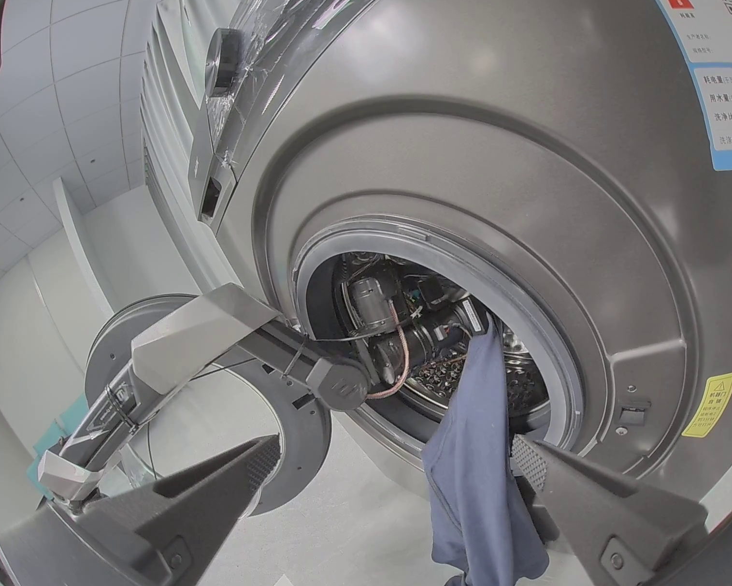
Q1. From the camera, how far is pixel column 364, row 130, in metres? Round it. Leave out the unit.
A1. 0.13

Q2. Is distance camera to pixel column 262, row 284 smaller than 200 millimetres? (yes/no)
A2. No

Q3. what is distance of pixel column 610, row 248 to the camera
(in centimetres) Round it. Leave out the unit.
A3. 8

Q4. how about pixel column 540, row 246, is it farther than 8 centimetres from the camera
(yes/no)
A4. Yes

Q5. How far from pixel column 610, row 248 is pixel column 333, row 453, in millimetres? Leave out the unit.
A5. 927

